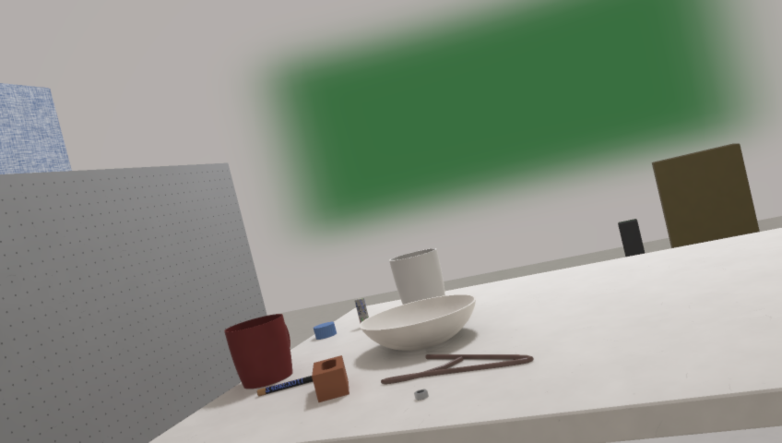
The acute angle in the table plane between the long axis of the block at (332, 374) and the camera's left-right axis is 85°.
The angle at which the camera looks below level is 2°.
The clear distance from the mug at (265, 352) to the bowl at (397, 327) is 4.1 in.
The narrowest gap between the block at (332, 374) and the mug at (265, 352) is 3.9 in.
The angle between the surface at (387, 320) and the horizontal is 57°.
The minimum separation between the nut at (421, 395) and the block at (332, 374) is 4.2 in.
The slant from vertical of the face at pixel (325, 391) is 0°.
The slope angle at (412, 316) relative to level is 52°.
